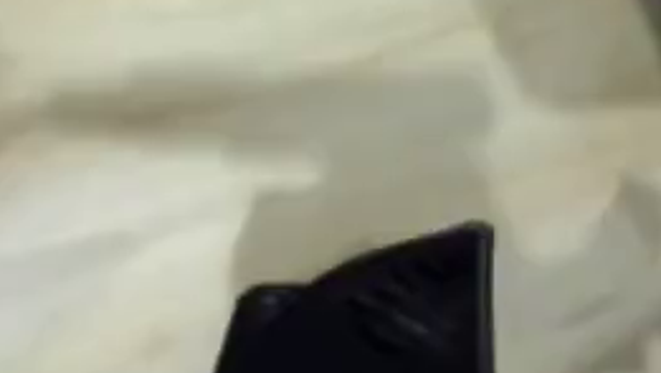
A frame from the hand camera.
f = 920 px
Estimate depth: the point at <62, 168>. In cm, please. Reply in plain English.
Relative to the camera, the point at <62, 168> sits at a depth of 37.2 cm.

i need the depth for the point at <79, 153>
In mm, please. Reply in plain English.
The point at <79, 153> lies at roughly 373 mm from the camera.

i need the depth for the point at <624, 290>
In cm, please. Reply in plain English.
The z-distance from the camera to the point at <624, 290> is 38.5 cm.

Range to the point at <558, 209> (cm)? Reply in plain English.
The point at <558, 209> is at a depth of 38.6 cm.

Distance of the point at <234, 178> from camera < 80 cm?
yes

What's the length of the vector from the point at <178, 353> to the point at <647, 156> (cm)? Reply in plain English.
Taking depth into account, the point at <178, 353> and the point at <647, 156> are 21.2 cm apart.

